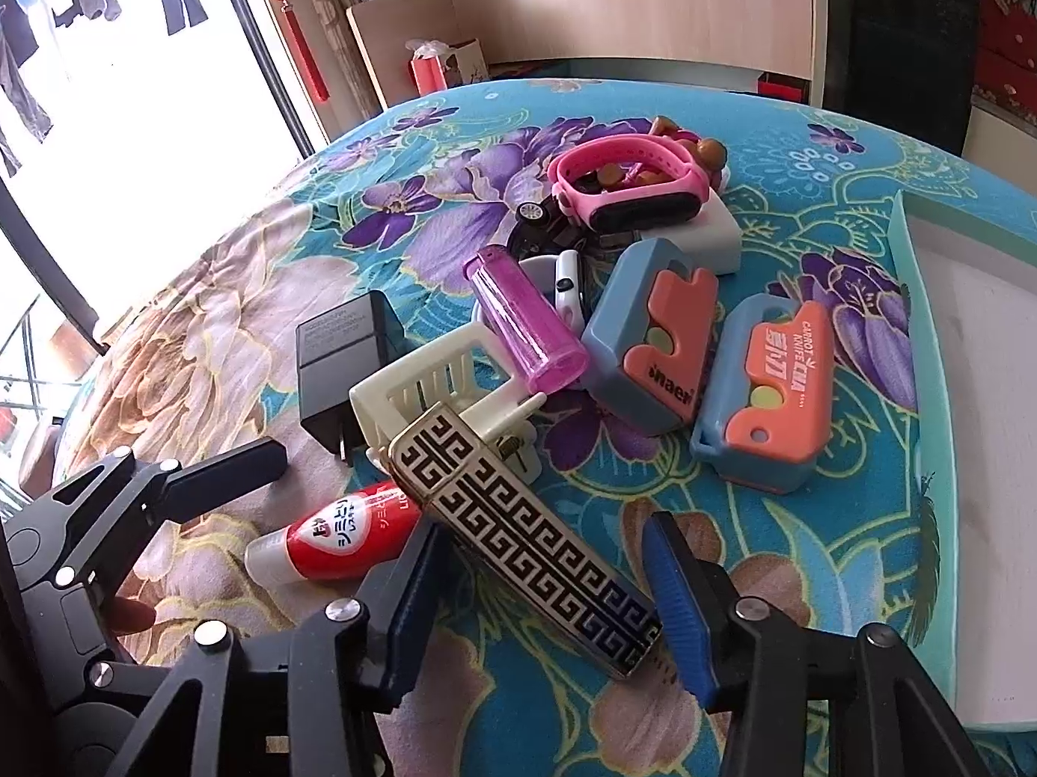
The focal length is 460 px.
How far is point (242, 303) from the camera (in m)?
0.241
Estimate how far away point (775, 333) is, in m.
0.138
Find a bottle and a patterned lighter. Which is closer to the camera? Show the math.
Bottle: pixel (366, 526), depth ~ 12.6 cm
Patterned lighter: pixel (441, 463), depth ~ 10.4 cm
Depths: 10.4 < 12.6
Answer: patterned lighter
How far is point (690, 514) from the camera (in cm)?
12.8
